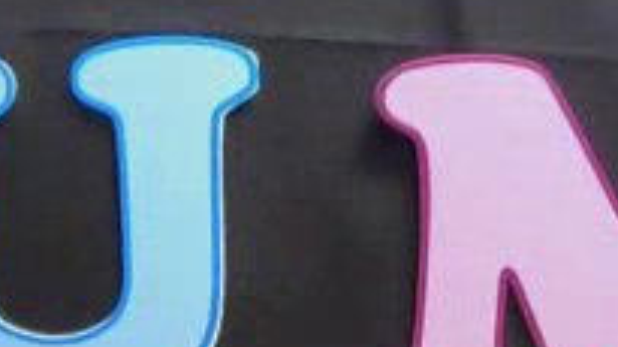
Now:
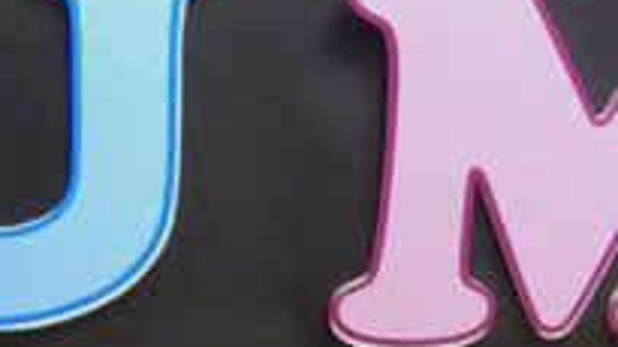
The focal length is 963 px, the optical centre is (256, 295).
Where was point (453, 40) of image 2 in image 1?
[481, 145]
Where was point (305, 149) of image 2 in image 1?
[344, 254]
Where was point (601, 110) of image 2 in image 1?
out of view
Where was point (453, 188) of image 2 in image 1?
[487, 287]
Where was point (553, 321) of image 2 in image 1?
out of view
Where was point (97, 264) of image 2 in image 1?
out of view
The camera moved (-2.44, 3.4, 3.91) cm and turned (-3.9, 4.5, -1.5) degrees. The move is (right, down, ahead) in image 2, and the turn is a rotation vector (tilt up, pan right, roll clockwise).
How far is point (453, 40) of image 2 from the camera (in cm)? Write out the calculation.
In image 1: (481, 145)
Lens distortion: too large to triangulate
Depth by eye ≈ 66.9 cm
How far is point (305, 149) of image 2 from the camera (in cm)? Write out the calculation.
In image 1: (344, 254)
Lens distortion: too large to triangulate
Depth by eye ≈ 69.0 cm
